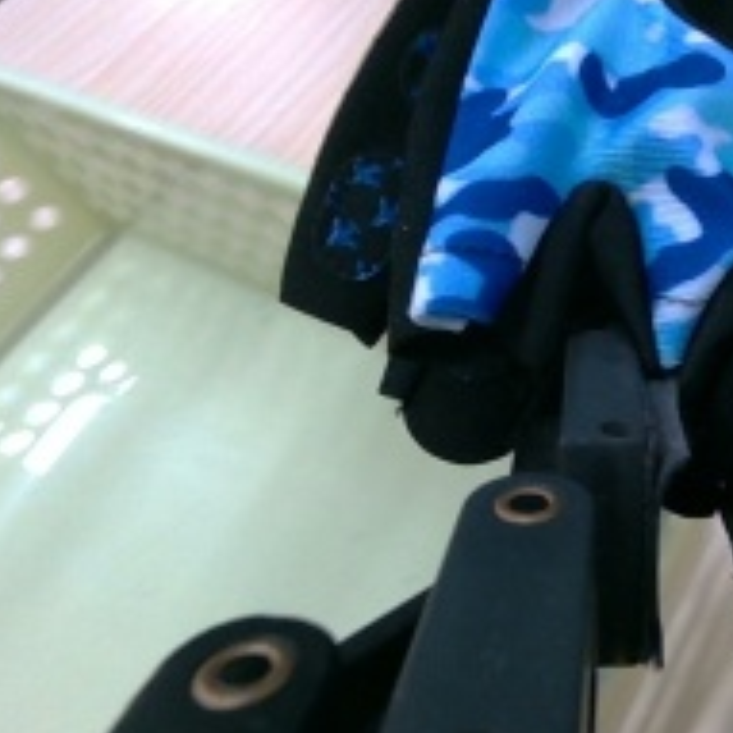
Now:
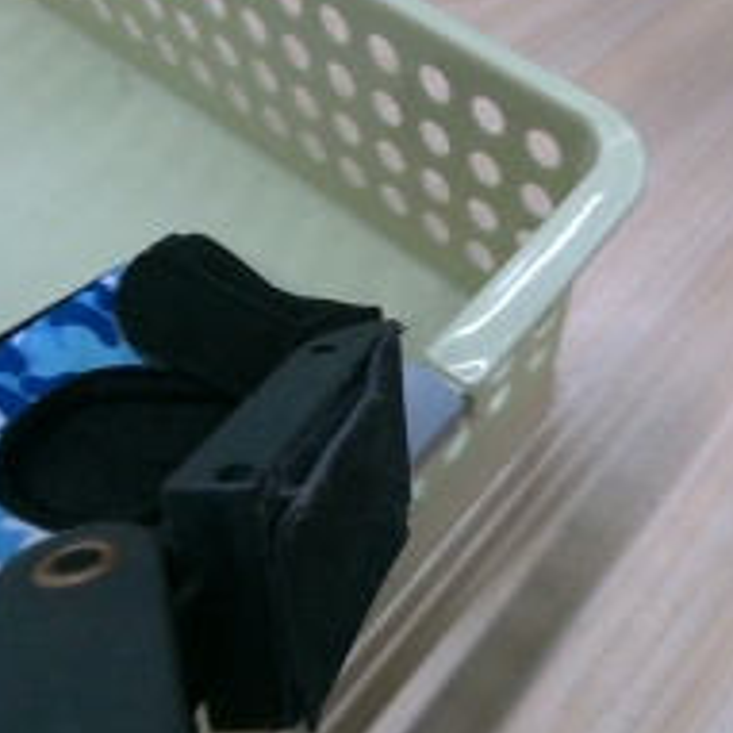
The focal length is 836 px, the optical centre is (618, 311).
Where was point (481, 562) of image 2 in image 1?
[677, 718]
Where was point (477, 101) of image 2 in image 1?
hidden
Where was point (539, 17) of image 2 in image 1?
hidden
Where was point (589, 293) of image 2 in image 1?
hidden
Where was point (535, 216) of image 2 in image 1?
hidden
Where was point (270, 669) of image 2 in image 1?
on the gripper
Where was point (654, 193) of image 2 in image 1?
out of view
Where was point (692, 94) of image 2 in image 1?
out of view
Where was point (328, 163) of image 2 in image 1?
hidden
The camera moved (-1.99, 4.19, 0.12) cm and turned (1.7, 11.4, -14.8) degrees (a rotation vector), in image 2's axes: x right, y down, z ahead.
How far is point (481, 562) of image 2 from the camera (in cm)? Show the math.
In image 1: (677, 718)
Lens distortion: small
With the camera's turn undone = (677, 718) rotated by (-1.7, -11.4, 14.8) degrees = (398, 737)
Disparity in y = 737 - 562 = 175 px
Pixels from centre = 737 - 311 = 426 px
Depth = (focal length * move down - pixels from centre * move ahead) / disparity = (836 * 4.19 - 426 * 0.12) / 175 = (3502.84 - 51.12) / 175 = 3451.72 / 175 = 19.7 cm
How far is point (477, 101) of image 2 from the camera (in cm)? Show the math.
In image 1: hidden, so can't triangulate
Depth by eye ≈ 18.0 cm
